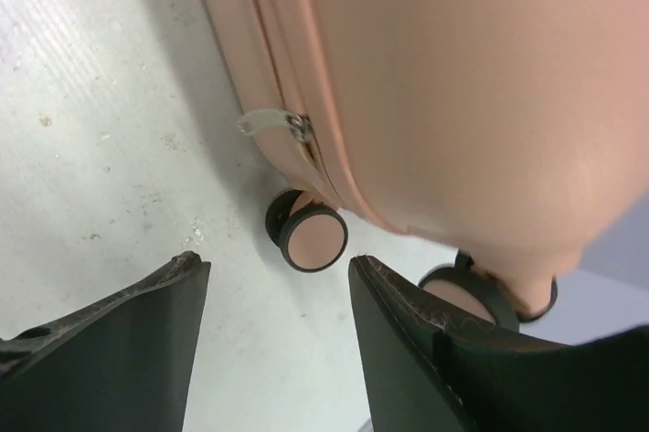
Q1. Panning which way, right or left, would be sensible if you want the luggage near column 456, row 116 centred in the shot?
[a] right [b] left
A1. a

Q2. As a shutter curtain closes across the frame starting from the left, which is hidden last, the wheel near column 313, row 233 or the luggage?
[a] the wheel [b] the luggage
A2. b

